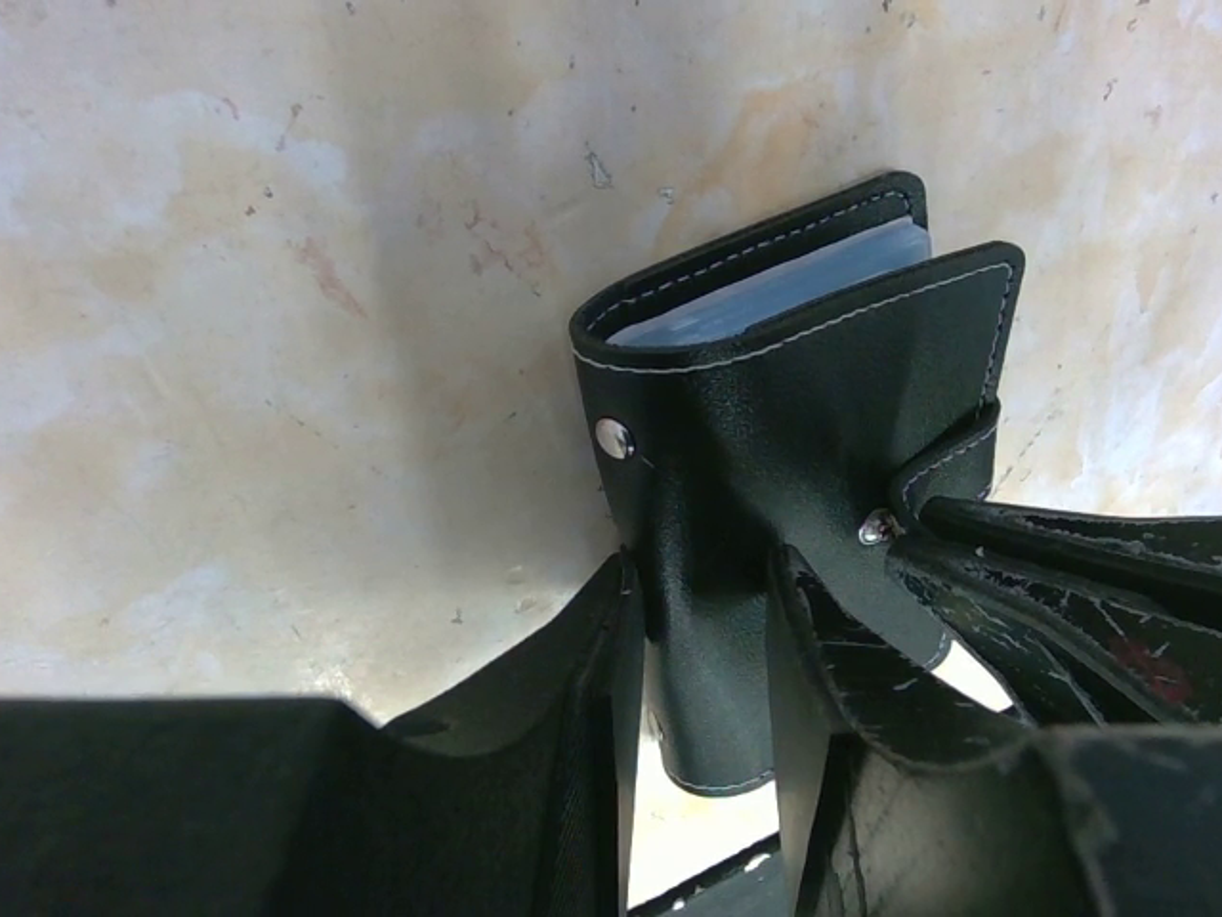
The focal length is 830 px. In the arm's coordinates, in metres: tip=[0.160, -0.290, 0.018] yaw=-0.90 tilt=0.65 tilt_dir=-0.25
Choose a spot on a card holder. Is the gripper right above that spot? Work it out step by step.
Card holder: at (781, 430)
Where the gripper would land: (702, 565)
Offset right in the picture ≈ 0.009 m
Offset up in the picture ≈ 0.030 m
Picture right, in the arm's axes = (cos(yaw), sin(yaw)) = (cos(-0.90), sin(-0.90)) = (0.622, -0.783)
Picture up, in the arm's axes = (-sin(yaw), cos(yaw)) = (0.783, 0.622)
Move = offset right * picture right + offset up * picture up = 0.009 * (0.622, -0.783) + 0.030 * (0.783, 0.622) = (0.029, 0.012) m
New position = tip + move = (0.160, -0.290) + (0.029, 0.012) = (0.189, -0.278) m
Distance to move = sqrt(0.029^2 + 0.012^2) = 0.031 m
Lined up (within 0.02 m)? 0.031 >= 0.02, so no
